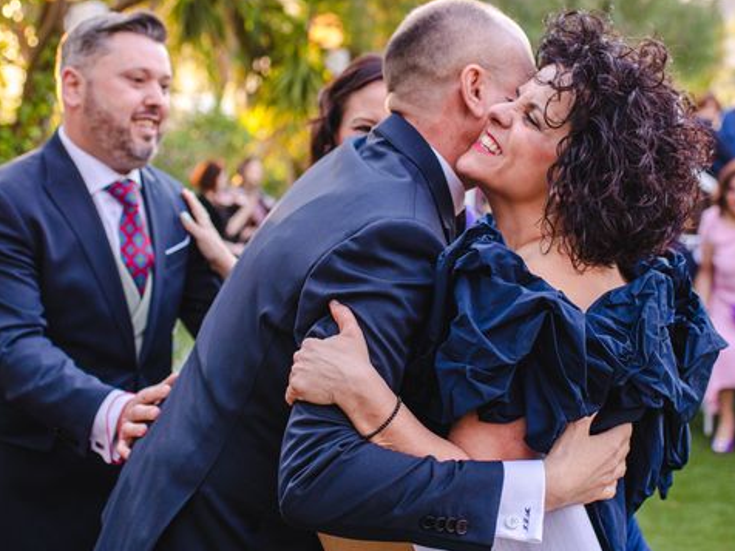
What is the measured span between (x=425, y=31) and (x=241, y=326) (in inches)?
29.6

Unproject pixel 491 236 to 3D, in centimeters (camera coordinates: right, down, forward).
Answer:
(22, -7, 172)

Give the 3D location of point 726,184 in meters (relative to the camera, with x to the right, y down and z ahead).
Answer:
(2.43, -0.62, 6.70)

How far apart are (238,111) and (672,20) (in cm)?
1221

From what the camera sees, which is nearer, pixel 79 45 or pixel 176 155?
pixel 79 45

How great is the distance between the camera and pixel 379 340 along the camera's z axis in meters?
1.64

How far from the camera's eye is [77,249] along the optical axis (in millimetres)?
2747

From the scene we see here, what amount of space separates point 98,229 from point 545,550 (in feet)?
5.38

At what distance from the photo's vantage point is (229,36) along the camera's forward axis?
54.3 feet

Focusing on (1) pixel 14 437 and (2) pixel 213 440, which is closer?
(2) pixel 213 440

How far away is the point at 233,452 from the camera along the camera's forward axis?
1873 millimetres

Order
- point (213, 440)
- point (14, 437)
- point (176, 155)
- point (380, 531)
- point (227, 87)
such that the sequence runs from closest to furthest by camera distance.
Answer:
point (380, 531)
point (213, 440)
point (14, 437)
point (176, 155)
point (227, 87)

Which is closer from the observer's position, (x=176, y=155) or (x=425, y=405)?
(x=425, y=405)

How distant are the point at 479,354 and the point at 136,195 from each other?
1.68 meters

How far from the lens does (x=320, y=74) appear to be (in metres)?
16.9

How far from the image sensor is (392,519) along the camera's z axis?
61.1 inches

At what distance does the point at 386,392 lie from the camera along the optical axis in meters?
1.63

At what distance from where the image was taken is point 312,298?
167cm

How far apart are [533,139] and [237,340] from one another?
0.67 metres

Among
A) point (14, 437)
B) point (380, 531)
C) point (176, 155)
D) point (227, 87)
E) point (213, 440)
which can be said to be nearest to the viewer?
point (380, 531)

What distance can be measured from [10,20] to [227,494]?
9.54 metres

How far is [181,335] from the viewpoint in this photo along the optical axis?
9.25 meters

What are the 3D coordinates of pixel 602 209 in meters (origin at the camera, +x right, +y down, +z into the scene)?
(0.42, -0.12, 1.75)
